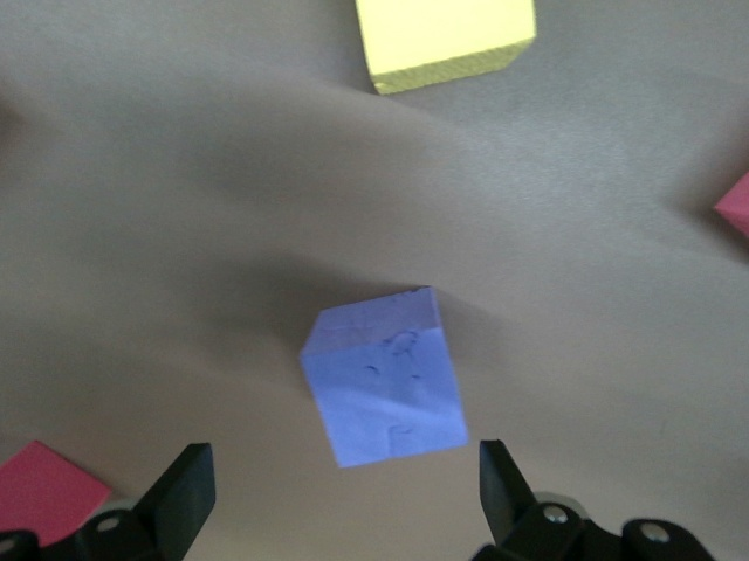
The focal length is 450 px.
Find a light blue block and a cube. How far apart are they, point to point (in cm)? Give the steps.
Light blue block: at (376, 359), depth ≈ 19.2 cm
Cube: at (419, 41), depth ≈ 15.7 cm
Gap in the image plane ≈ 11.8 cm
Depth gap = 19.2 - 15.7 = 3.5 cm
Total distance = √(gap in the image plane² + depth gap²) = √(11.8² + 3.5²) = 12.3 cm
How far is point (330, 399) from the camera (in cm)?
19.8
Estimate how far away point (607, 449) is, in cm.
26.2
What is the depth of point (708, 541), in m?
0.275
